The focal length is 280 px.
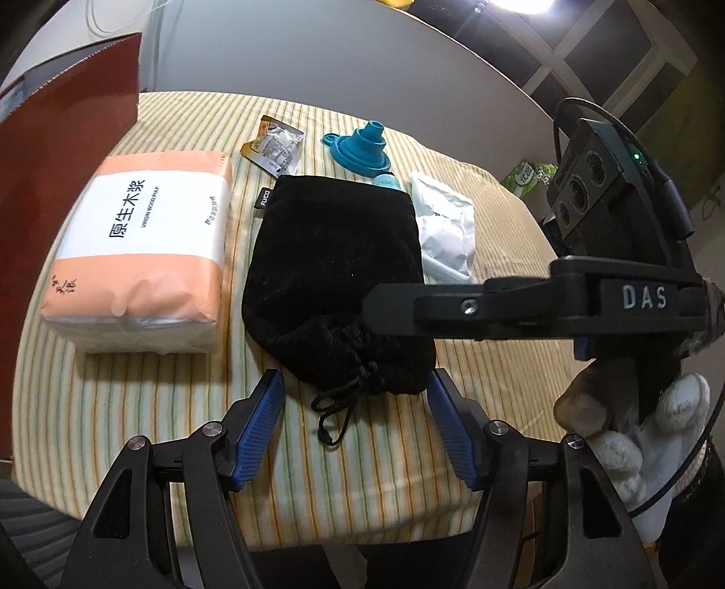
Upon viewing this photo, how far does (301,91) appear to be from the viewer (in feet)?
1.70

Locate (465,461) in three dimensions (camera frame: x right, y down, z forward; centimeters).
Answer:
(3.2, 4.7, 6.9)

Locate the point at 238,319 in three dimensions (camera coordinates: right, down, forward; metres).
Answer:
(-0.063, 0.009, 0.136)

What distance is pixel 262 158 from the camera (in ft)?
0.62

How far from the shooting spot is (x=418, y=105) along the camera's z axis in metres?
0.58

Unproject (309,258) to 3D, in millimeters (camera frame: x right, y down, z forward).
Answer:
(-25, -23, 140)

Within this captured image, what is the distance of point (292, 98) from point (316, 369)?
0.68 metres

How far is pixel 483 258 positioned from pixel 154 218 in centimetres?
26.9

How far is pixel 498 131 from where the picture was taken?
0.65m

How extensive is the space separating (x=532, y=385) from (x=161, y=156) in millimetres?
322

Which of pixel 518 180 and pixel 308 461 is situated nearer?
pixel 308 461

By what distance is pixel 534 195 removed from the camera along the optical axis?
749mm

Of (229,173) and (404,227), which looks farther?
(404,227)

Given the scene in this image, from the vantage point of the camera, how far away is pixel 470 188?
1.120ft

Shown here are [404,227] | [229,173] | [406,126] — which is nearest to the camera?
[229,173]

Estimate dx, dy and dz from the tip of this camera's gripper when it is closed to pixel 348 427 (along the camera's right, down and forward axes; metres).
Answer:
(-0.005, 0.029, 0.002)

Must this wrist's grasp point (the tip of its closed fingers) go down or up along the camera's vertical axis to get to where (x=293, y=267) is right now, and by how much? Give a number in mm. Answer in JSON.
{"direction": "up", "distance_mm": 52}

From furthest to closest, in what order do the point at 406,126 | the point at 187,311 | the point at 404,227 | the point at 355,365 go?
the point at 406,126 > the point at 404,227 > the point at 355,365 > the point at 187,311

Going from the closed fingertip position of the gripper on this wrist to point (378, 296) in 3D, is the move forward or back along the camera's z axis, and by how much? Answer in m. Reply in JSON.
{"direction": "back", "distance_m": 0.032}

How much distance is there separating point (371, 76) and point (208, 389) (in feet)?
2.31

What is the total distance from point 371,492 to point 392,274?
0.388ft

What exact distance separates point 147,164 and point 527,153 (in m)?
1.02

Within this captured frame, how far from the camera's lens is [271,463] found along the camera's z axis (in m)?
0.11

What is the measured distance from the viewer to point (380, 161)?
0.25 metres

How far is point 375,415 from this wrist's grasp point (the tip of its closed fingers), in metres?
0.03

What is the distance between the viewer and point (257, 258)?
0.14 meters
